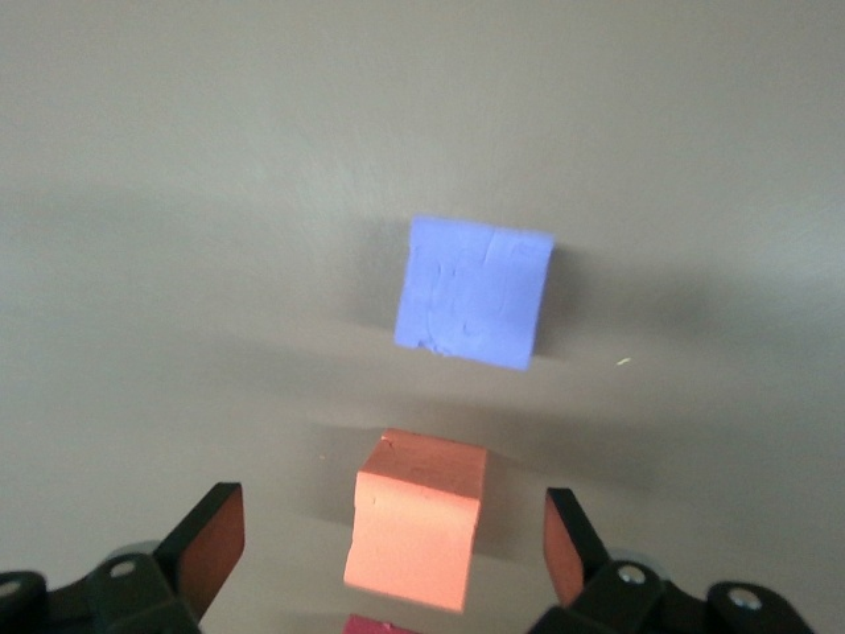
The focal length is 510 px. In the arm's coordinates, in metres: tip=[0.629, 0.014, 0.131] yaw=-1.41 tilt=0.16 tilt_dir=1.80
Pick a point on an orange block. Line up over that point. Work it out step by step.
Orange block: at (420, 482)
Going straight down, the gripper lands at: (445, 407)
Error right in the image ≈ -0.005 m
Error up in the image ≈ -0.023 m
Image right, in the arm's axes = (cos(yaw), sin(yaw)) = (cos(-1.41), sin(-1.41)) = (0.160, -0.987)
Image up, in the arm's axes = (-sin(yaw), cos(yaw)) = (0.987, 0.160)
Move = error right × image right + error up × image up = -0.005 × (0.160, -0.987) + (-0.023) × (0.987, 0.160) = (-0.024, 0.001) m
Target = tip + move = (0.629, 0.014) + (-0.024, 0.001) = (0.605, 0.015) m
Distance to move = √((-0.024)² + 0.001²) = 0.024 m
Already lined up (within 0.02 m)? 0.024 ≥ 0.02, so no
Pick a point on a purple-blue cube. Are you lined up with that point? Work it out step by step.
Purple-blue cube: at (470, 300)
Going straight down, the gripper lands at: (445, 407)
Error right in the image ≈ 0.020 m
Error up in the image ≈ 0.065 m
Image right, in the arm's axes = (cos(yaw), sin(yaw)) = (cos(-1.41), sin(-1.41)) = (0.160, -0.987)
Image up, in the arm's axes = (-sin(yaw), cos(yaw)) = (0.987, 0.160)
Move = error right × image right + error up × image up = 0.020 × (0.160, -0.987) + 0.065 × (0.987, 0.160) = (0.067, -0.009) m
Target = tip + move = (0.629, 0.014) + (0.067, -0.009) = (0.696, 0.005) m
Distance to move = √(0.067² + (-0.009)²) = 0.068 m
Lined up (within 0.02 m)? 0.068 ≥ 0.02, so no
